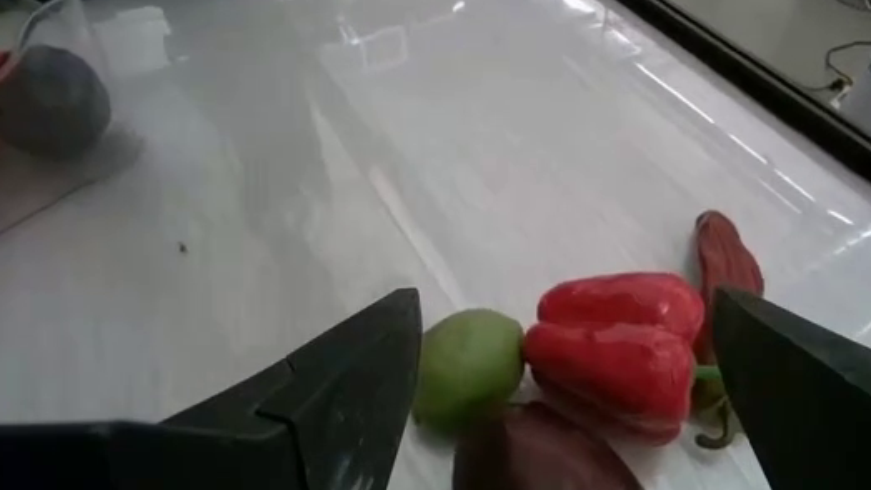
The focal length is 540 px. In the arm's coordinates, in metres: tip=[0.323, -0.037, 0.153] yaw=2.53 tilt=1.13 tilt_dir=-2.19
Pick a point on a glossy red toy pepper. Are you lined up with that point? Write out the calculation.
Glossy red toy pepper: pixel (618, 350)
Where the gripper would land if lowered straight down: (540, 477)
Offset right in the picture: about 0.031 m
Offset up in the picture: about 0.048 m
Picture right, in the arm's axes = (cos(yaw), sin(yaw)) = (cos(2.53), sin(2.53)) = (-0.819, 0.574)
Picture up, in the arm's axes = (-sin(yaw), cos(yaw)) = (-0.574, -0.819)
Move = offset right * picture right + offset up * picture up = 0.031 * (-0.819, 0.574) + 0.048 * (-0.574, -0.819) = (-0.053, -0.022) m
New position = tip + move = (0.323, -0.037) + (-0.053, -0.022) = (0.270, -0.059) m
Length of the move = sqrt((-0.053)^2 + (-0.022)^2) = 0.057 m
Lined up (within 0.02 m)? 0.057 >= 0.02, so no
